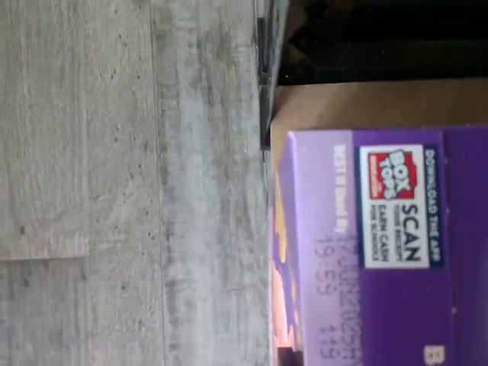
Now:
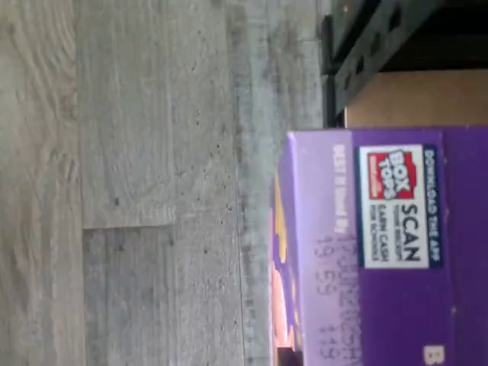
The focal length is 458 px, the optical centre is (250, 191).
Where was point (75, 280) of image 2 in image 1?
out of view
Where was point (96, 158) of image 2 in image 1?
[0, 180]
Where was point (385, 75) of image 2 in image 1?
[316, 86]
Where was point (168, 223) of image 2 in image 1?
[81, 255]
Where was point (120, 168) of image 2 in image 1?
[27, 191]
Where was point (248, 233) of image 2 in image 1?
[174, 266]
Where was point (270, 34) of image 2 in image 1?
[200, 39]
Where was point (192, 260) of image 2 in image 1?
[108, 297]
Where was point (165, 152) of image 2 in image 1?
[79, 172]
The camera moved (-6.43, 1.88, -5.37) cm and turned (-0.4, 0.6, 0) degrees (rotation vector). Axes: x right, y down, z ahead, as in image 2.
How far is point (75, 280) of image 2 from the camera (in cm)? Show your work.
In image 1: out of view, so can't triangulate
Estimated depth ≈ 42.0 cm
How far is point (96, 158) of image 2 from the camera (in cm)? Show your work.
In image 1: (0, 180)
Lens distortion: small
Corrected for the turn = (0, 180) rotated by (0.4, -0.6, 0) degrees = (-6, 177)
Disparity in x = -6 − 96 = -102 px
Pixels from centre = -6 − 250 = -256 px
Depth = (focal length × move right − pixels from centre × move ahead) ÷ disparity = (458 × (-6.43) − (-256) × (-5.37)) ÷ (-102) = (-2944.94 − 1374.72) ÷ (-102) = -4319.66 ÷ (-102) = 42.3 cm
